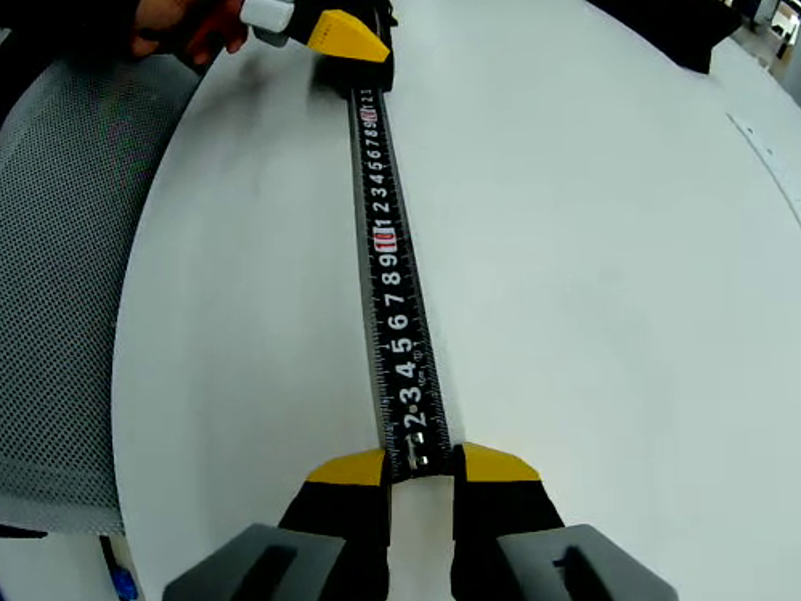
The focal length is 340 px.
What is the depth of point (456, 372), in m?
0.133
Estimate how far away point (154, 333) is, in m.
0.145
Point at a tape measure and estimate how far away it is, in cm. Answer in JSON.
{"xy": [416, 442], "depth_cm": 10.7}
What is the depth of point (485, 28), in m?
0.272
